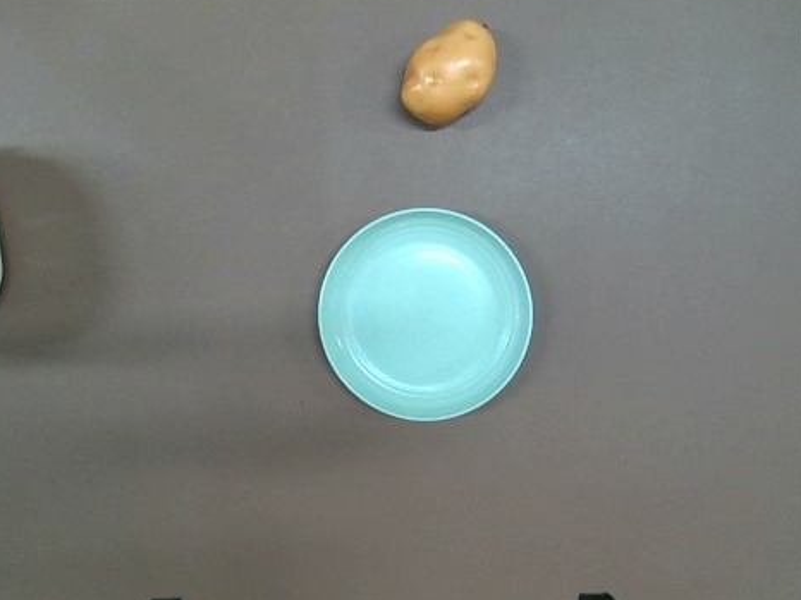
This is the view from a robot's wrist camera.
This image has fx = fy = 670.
(1) What's the distance to the pale green plate at pixel (425,294) from the camera position?
Solution: The depth is 62.6 centimetres.
(2) Along the viewing direction, how far away is the potato at pixel (451,67)?
Solution: The depth is 54.4 centimetres.
(3) Width across the pale green plate at pixel (425,294), please.
Solution: 19.9 centimetres, roughly.
(4) Tell me how far it is between the pale green plate at pixel (425,294) and the potato at pixel (451,67).
Solution: It comes to 19.9 centimetres.
(5) I'm about to grab the potato at pixel (451,67). How wide is it?
Solution: Maybe 9.1 centimetres.
